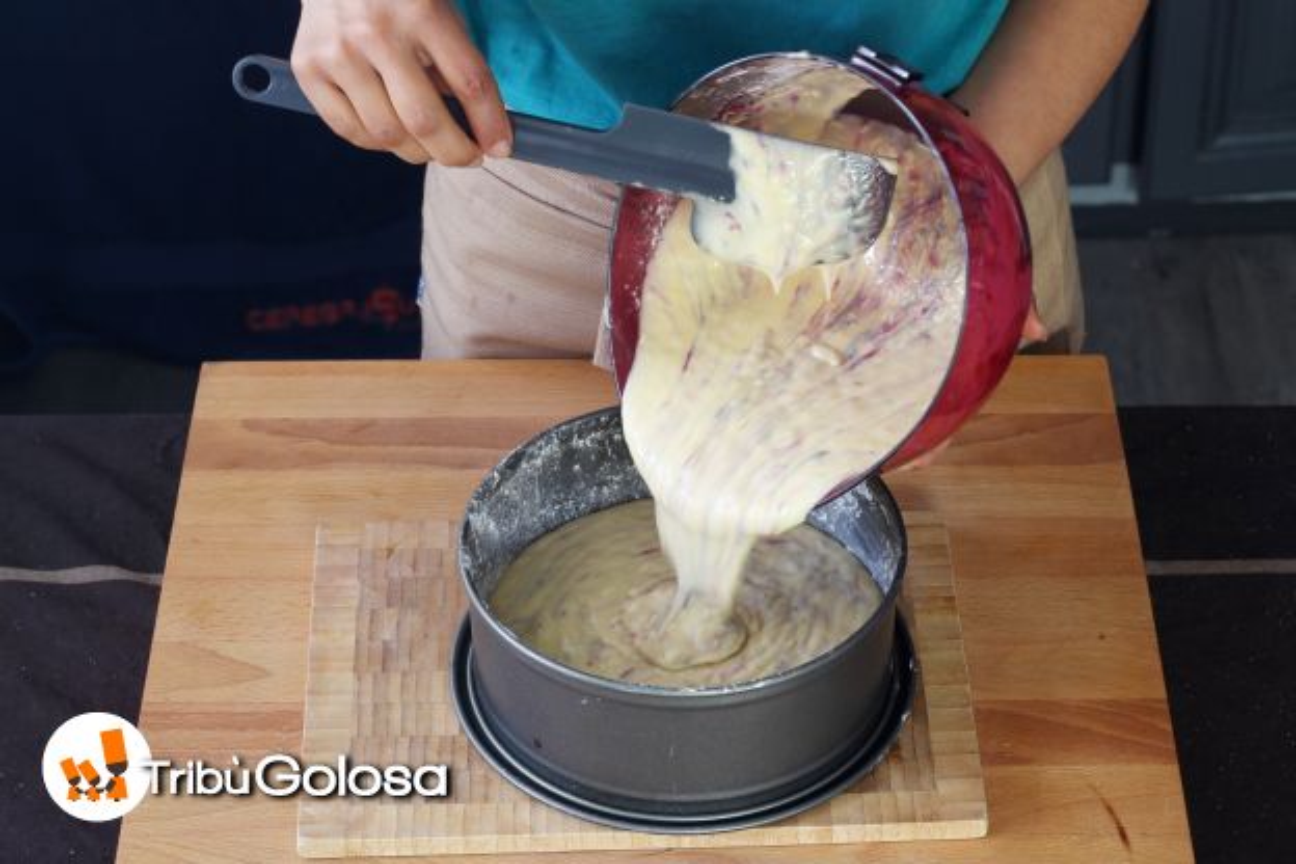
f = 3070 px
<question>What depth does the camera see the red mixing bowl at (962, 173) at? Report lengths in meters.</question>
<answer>1.30 m</answer>
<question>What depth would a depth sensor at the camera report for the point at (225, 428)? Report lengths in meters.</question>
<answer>1.60 m</answer>
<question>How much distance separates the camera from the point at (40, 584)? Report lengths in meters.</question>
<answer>1.58 m</answer>
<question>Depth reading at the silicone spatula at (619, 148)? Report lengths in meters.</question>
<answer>1.28 m</answer>
